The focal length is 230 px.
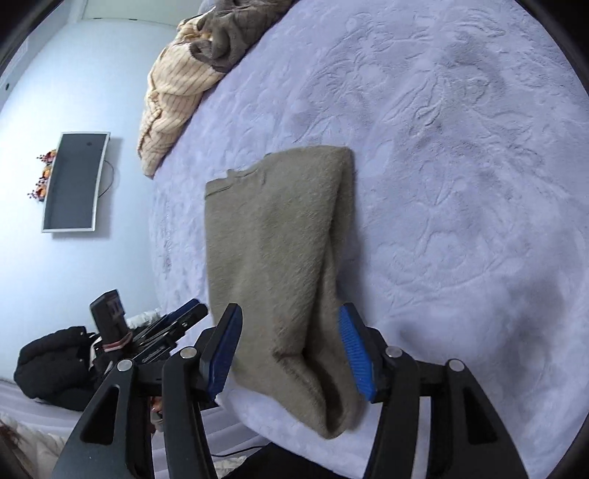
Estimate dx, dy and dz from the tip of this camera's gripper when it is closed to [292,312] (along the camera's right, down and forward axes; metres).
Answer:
(0.001, 0.014, 0.054)

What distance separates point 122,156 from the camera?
111.9cm

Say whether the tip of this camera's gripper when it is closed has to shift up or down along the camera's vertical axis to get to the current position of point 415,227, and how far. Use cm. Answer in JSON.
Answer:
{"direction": "up", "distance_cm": 5.3}

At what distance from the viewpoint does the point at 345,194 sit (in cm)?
17.7

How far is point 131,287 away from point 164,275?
2.788ft

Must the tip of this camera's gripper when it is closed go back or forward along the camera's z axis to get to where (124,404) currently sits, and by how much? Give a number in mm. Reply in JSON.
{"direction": "back", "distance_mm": 83}

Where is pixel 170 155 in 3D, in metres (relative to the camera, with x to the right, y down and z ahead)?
(-0.418, -0.335, 0.666)

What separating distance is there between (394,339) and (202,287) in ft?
1.175

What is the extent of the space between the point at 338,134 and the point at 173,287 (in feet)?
1.933

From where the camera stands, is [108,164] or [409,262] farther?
[108,164]

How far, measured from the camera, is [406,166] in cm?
14.4

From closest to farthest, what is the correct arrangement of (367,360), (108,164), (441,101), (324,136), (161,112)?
(367,360) < (441,101) < (324,136) < (161,112) < (108,164)

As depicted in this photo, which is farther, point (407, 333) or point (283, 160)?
point (283, 160)

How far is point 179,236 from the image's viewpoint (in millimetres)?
528

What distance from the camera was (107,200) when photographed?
1.084 metres

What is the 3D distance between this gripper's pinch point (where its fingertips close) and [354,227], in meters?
0.091

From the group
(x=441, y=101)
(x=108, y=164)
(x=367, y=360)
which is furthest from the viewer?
(x=108, y=164)

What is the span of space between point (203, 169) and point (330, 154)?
1.093ft

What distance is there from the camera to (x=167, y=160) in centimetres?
69.1

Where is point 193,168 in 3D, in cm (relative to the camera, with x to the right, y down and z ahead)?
(-22.2, -19.0, 46.6)

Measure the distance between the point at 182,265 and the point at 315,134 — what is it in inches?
17.50

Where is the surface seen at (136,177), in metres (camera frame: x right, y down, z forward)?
(-1.025, -0.491, 1.196)

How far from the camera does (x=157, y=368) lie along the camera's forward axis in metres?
0.072

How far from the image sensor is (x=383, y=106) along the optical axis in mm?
150

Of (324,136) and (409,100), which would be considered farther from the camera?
(324,136)

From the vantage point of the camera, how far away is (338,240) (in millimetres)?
181

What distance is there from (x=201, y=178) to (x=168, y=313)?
1.538 ft
